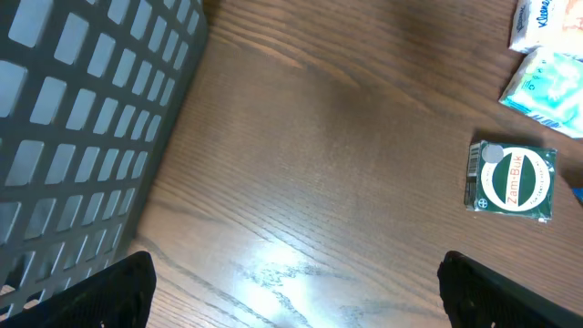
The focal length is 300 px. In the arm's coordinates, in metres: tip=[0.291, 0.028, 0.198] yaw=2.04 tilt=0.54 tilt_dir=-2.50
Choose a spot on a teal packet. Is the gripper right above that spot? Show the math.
Teal packet: pixel (543, 92)
Spot straight below the gripper: (313, 214)
Gap right in the picture ≈ 0.199 m
Gap up in the picture ≈ 0.110 m
Picture right, in the arm's axes = (cos(yaw), sin(yaw)) = (cos(2.04), sin(2.04)) = (-0.452, 0.892)
Picture up, in the arm's axes = (-sin(yaw), cos(yaw)) = (-0.892, -0.452)
Move = gap right × picture right + gap up × picture up = 0.199 × (-0.452, 0.892) + 0.110 × (-0.892, -0.452) = (-0.188, 0.128) m
New position = tip + move = (0.291, 0.028) + (-0.188, 0.128) = (0.103, 0.156) m
Length of the move = √((-0.188)² + 0.128²) = 0.227 m
Lined up (within 0.02 m)? 0.227 ≥ 0.02, so no
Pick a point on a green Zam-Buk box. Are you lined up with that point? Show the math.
Green Zam-Buk box: pixel (511, 169)
Spot straight below the gripper: (313, 214)
Gap right in the picture ≈ 0.174 m
Gap up in the picture ≈ 0.043 m
Picture right, in the arm's axes = (cos(yaw), sin(yaw)) = (cos(2.04), sin(2.04)) = (-0.452, 0.892)
Picture up, in the arm's axes = (-sin(yaw), cos(yaw)) = (-0.892, -0.452)
Move = gap right × picture right + gap up × picture up = 0.174 × (-0.452, 0.892) + 0.043 × (-0.892, -0.452) = (-0.117, 0.136) m
New position = tip + move = (0.291, 0.028) + (-0.117, 0.136) = (0.174, 0.164) m
Length of the move = √((-0.117)² + 0.136²) = 0.179 m
Lined up (within 0.02 m)? 0.179 ≥ 0.02, so no
